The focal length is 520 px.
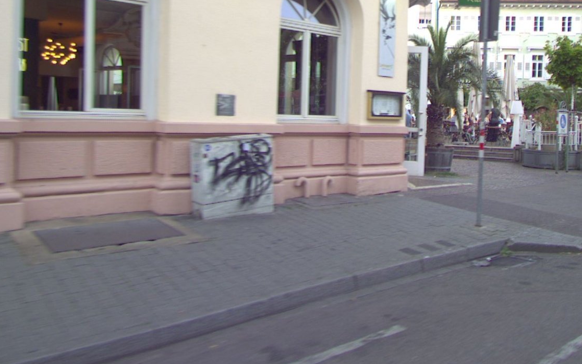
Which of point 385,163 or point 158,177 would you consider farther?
point 385,163

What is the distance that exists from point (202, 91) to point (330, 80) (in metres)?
3.24

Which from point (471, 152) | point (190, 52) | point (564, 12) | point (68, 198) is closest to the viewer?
point (68, 198)

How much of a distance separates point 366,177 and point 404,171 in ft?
5.78

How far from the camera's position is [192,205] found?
732 centimetres

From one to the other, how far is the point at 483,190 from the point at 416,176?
1.94 m

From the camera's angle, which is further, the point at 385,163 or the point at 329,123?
the point at 385,163

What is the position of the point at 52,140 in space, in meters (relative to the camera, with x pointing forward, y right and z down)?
(6.59, -2.90, -0.50)

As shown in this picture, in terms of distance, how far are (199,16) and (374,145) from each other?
3884 millimetres

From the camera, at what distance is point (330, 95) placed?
980 centimetres

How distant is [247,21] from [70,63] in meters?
13.9

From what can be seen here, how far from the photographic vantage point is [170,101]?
23.2 ft

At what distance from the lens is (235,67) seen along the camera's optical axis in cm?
757

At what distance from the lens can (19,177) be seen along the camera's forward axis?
6455 mm

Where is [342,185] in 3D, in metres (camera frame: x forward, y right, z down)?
(9.31, 0.93, 0.05)

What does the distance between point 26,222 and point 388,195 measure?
541cm

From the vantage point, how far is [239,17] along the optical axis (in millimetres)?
7506

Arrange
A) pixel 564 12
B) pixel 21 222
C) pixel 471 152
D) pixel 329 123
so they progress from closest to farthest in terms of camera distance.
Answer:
pixel 21 222 < pixel 329 123 < pixel 471 152 < pixel 564 12

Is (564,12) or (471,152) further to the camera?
(564,12)

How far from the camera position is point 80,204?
6.80m

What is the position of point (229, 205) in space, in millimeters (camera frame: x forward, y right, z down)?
(7273, -837, 299)

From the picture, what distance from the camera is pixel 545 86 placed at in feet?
100

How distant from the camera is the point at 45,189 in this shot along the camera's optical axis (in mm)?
6552
